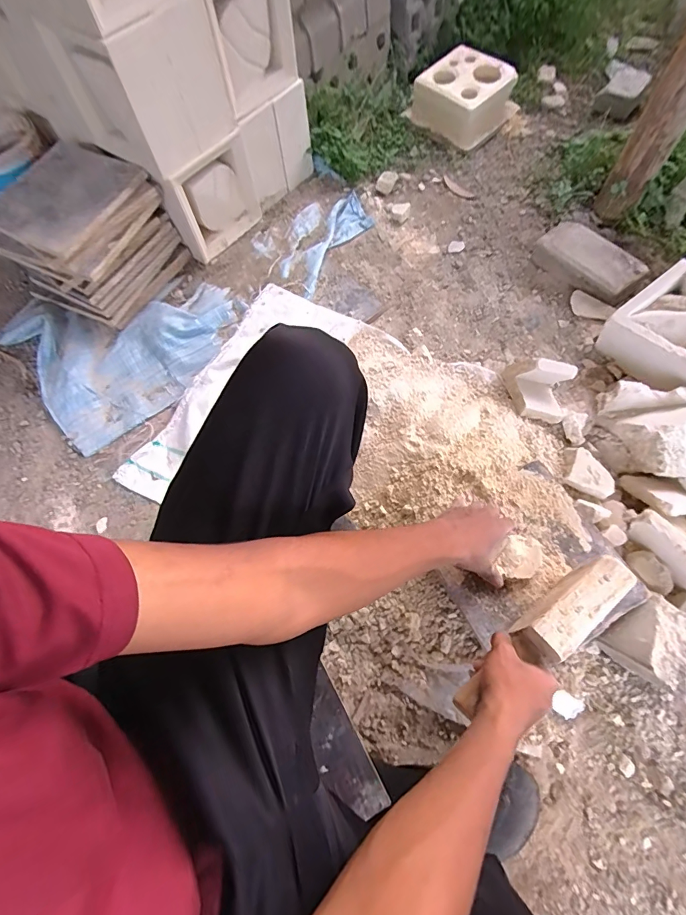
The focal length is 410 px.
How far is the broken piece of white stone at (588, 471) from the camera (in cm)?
68.6
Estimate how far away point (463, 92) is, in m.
1.136
